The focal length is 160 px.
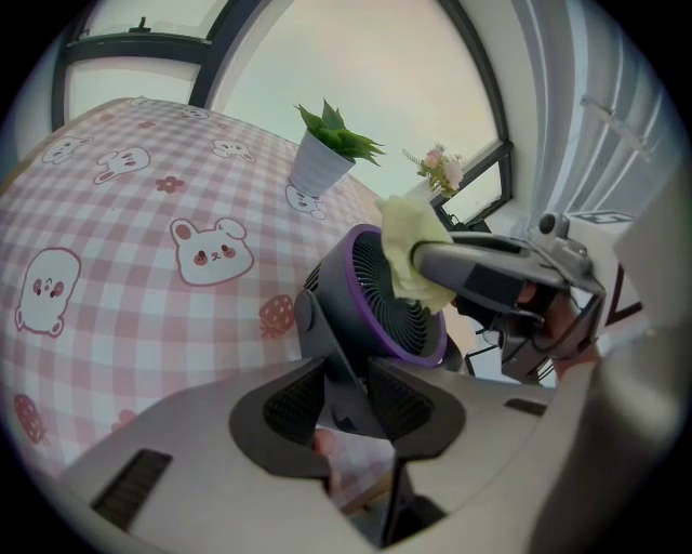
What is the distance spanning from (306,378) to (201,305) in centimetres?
10.5

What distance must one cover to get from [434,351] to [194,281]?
0.224 metres

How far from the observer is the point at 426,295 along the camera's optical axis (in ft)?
0.420

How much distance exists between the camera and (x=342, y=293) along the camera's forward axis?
0.120 m

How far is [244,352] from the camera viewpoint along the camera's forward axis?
11.2 centimetres

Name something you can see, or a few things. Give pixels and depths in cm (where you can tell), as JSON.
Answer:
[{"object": "small dark grey fan", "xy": [372, 303]}, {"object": "cloth", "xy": [401, 228], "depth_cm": 11.2}]

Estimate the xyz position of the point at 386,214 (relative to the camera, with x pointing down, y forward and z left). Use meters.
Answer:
(-0.043, 0.108, -0.029)

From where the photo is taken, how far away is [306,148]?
220mm

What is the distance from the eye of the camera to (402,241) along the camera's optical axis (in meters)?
0.117

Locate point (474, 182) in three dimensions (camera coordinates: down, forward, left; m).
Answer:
(-0.889, 1.174, -1.211)

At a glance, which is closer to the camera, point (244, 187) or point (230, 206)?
point (230, 206)

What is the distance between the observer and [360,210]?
42.0cm

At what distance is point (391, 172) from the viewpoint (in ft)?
2.345

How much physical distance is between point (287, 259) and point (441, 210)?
1.683 meters

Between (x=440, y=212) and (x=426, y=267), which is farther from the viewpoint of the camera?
(x=440, y=212)

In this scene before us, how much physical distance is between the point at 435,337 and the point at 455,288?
2.95 inches

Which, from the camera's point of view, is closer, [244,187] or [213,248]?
[213,248]

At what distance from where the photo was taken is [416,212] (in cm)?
10.4
